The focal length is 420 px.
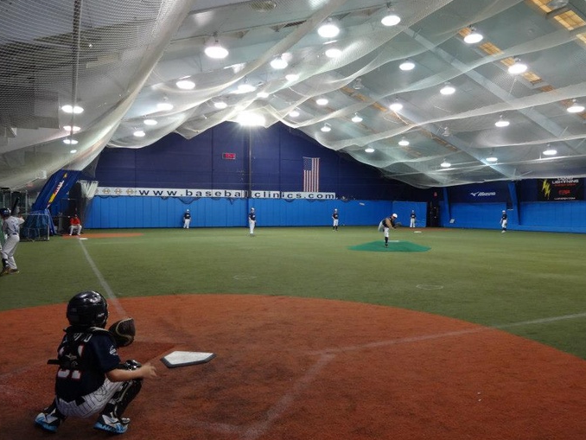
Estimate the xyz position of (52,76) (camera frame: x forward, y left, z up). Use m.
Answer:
(6.44, 3.71, 2.21)

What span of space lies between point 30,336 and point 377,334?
190 inches

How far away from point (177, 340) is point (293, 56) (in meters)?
12.6

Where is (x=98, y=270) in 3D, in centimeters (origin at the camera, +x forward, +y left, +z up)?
(1190, 550, -142)

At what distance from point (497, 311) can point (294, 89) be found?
15632mm

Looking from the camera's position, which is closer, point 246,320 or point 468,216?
point 246,320

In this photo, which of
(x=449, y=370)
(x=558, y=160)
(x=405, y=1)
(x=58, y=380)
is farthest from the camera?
(x=558, y=160)

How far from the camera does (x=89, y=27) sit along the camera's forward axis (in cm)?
551

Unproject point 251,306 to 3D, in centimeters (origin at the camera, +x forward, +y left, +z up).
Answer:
(762, 74, -157)

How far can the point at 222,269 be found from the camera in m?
12.1

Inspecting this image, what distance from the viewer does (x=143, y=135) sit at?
24.0 m

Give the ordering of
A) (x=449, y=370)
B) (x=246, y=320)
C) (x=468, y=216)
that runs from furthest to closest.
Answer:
1. (x=468, y=216)
2. (x=246, y=320)
3. (x=449, y=370)

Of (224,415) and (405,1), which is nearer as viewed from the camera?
(224,415)

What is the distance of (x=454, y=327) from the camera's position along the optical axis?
630 centimetres

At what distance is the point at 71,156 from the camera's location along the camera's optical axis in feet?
54.0

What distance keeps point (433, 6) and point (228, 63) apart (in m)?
7.01

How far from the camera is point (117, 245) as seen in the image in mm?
19731

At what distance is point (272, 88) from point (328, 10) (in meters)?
8.87

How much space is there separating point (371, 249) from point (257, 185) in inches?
904

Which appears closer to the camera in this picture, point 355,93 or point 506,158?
point 355,93

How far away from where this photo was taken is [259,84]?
18460 millimetres

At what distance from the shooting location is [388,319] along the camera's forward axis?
6.73 metres

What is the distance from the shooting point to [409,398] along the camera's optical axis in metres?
3.94
